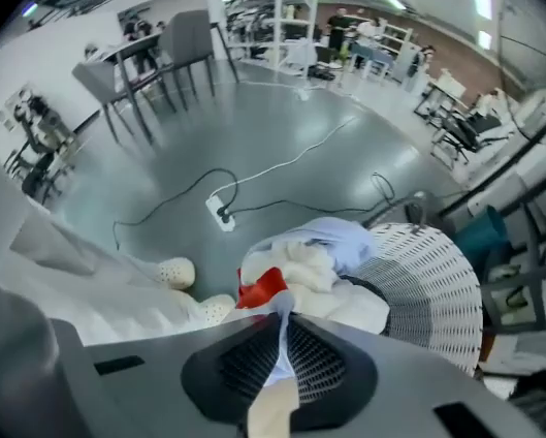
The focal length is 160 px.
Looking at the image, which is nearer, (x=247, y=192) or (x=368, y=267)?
(x=368, y=267)

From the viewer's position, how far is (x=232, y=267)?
57.0 cm

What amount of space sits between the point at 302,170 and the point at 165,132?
1116 millimetres

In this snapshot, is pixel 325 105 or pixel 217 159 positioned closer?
pixel 217 159

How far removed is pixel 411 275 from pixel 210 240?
68.6 centimetres

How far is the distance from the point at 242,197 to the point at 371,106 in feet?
8.072

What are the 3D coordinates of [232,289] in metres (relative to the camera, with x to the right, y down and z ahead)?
(-0.151, 0.256, 0.529)

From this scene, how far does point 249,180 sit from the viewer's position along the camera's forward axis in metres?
0.756

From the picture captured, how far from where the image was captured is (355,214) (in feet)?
2.167

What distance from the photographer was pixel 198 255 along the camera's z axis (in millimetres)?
592

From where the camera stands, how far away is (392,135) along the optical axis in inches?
39.60

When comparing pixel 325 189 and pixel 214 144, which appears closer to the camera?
pixel 325 189

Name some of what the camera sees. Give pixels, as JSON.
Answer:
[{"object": "clogs", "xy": [179, 272]}, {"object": "laundry basket", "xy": [429, 287]}]

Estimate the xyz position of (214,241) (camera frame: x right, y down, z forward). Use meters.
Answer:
(-0.242, 0.088, 0.618)

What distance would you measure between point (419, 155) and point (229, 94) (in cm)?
174.7

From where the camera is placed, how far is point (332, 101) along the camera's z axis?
3.969 ft

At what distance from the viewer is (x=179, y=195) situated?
734 millimetres

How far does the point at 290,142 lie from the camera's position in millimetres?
894
